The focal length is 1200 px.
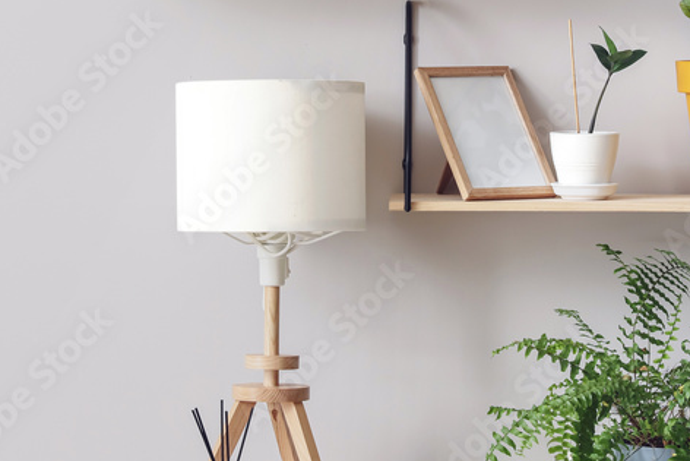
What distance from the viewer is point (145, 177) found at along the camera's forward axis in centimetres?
218

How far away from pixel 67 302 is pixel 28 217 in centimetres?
17

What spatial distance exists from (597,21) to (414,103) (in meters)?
0.36

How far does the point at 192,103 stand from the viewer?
6.20 feet

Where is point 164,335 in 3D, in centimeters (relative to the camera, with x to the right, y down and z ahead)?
(-33, 19, 220)

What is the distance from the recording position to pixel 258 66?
7.06 ft

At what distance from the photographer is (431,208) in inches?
77.6

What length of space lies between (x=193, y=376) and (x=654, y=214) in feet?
2.90

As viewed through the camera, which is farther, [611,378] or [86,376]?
[86,376]

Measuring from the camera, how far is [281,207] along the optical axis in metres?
1.88

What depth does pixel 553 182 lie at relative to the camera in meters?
2.06

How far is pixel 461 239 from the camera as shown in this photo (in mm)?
2170

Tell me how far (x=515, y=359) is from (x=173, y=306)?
625mm

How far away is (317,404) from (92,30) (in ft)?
2.58

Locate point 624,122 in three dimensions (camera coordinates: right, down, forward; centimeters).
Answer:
(50, -19, 213)

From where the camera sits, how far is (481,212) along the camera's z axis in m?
2.16

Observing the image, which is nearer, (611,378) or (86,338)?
(611,378)

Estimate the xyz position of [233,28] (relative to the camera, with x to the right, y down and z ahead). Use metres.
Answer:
(-0.20, -0.36, 2.15)

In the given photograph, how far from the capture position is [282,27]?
2.15 meters

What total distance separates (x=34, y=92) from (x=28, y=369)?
0.50 meters
